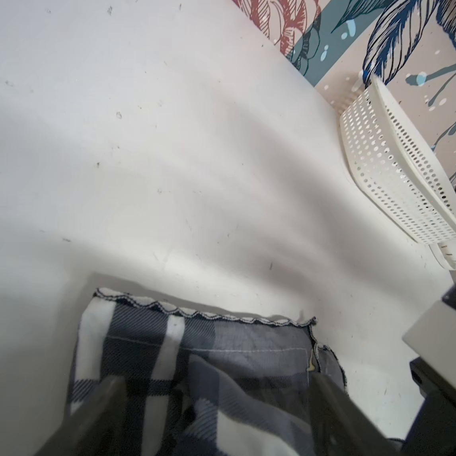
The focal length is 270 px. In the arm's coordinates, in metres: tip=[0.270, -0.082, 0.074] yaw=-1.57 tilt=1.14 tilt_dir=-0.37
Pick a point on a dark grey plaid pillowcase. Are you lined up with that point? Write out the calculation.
Dark grey plaid pillowcase: at (139, 334)
Going straight down, the gripper lands at: (150, 391)
Offset right in the image: about -0.010 m
Offset up in the image: about 0.024 m
Image right, in the arm's axes = (cos(yaw), sin(yaw)) = (cos(-1.57), sin(-1.57)) = (0.001, -1.000)
Image up, in the arm's axes = (-sin(yaw), cos(yaw)) = (1.000, 0.001)
Move = offset right * image right + offset up * image up = -0.010 * (0.001, -1.000) + 0.024 * (1.000, 0.001) = (0.024, 0.010) m
Goal = tip + move = (0.270, -0.082) + (0.024, 0.010) = (0.294, -0.072) m
Length of the move = sqrt(0.024^2 + 0.010^2) = 0.026 m
Lined up (within 0.02 m)? 0.026 >= 0.02, so no
